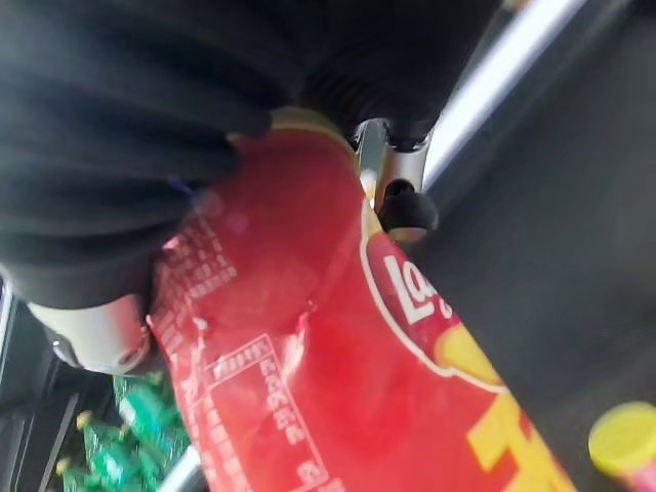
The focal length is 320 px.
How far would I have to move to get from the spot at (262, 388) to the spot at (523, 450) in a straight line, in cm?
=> 5.2 centimeters.
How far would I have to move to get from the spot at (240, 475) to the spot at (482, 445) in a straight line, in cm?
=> 4.7 centimeters.
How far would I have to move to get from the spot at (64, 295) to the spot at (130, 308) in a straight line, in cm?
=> 1.3 centimeters.
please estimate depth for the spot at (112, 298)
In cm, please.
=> 6.9 centimeters.
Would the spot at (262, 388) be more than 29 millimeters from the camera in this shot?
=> Yes.
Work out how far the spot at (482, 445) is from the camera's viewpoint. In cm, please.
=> 6.1 centimeters.
